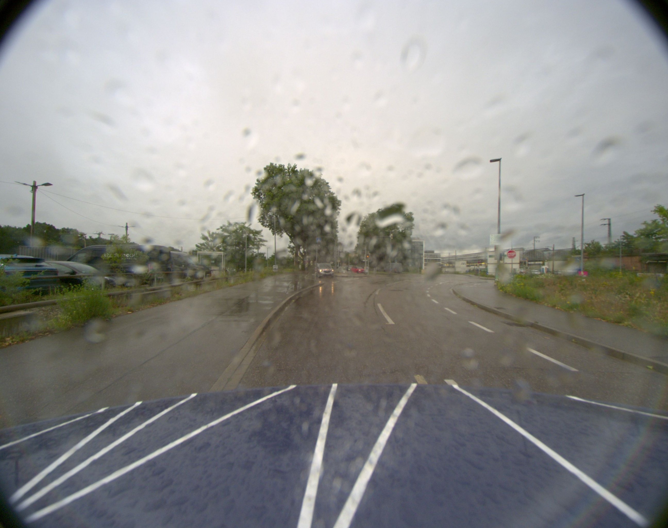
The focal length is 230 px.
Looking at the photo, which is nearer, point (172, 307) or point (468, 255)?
point (172, 307)

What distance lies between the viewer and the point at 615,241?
4939 cm

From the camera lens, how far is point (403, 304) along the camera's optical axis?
950 centimetres

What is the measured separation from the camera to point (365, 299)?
10429 millimetres

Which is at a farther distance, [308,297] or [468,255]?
[468,255]

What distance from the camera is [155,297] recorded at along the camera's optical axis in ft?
26.3

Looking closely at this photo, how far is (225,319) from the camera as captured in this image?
21.4ft

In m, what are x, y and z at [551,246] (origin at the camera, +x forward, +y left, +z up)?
(55.48, -51.16, 4.81)

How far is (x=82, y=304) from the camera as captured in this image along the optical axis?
5094 millimetres

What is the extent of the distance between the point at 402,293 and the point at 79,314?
40.4 ft

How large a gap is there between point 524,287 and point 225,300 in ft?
42.9

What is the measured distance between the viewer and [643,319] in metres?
6.06

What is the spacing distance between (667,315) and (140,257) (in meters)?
17.6

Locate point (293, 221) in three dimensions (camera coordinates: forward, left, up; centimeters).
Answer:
(4493, 805, 860)

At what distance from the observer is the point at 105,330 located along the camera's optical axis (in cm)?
543

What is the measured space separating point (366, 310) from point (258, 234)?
23.6 meters

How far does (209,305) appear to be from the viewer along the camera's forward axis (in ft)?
27.6

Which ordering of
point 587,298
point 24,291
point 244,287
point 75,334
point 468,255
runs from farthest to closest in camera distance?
point 468,255 > point 244,287 > point 587,298 > point 24,291 > point 75,334

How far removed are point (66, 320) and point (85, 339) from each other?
0.57 meters

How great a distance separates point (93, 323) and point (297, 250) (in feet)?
164

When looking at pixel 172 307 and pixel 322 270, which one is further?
pixel 322 270

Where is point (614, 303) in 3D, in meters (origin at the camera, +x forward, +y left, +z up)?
(7.47, -8.89, -1.18)

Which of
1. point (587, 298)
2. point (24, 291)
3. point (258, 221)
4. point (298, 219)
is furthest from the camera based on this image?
point (258, 221)
